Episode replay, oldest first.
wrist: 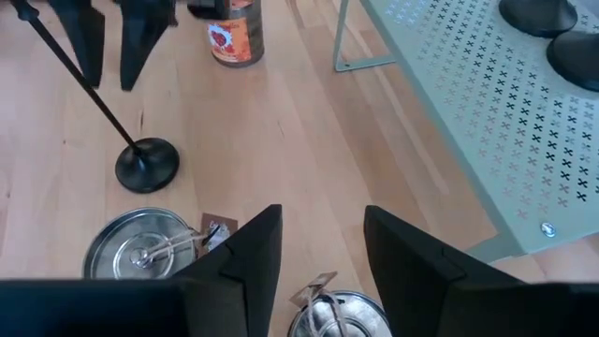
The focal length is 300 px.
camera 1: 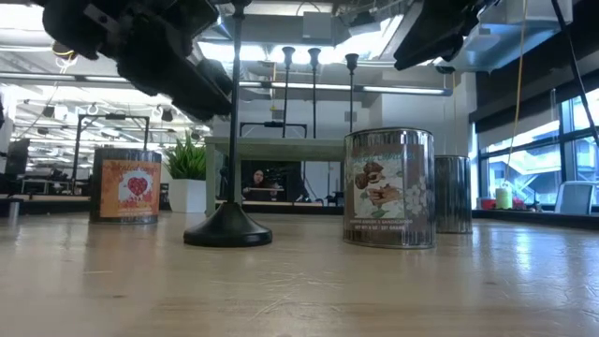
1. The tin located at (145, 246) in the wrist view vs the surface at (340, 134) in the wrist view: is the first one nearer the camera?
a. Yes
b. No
a.
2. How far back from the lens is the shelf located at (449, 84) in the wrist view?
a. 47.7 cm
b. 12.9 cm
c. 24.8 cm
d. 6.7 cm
c.
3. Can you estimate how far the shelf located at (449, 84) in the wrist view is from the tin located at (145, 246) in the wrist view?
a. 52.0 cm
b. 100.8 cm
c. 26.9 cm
c.
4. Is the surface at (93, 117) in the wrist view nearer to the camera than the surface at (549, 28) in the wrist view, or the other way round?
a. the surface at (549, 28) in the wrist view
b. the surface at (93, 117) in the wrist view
a.
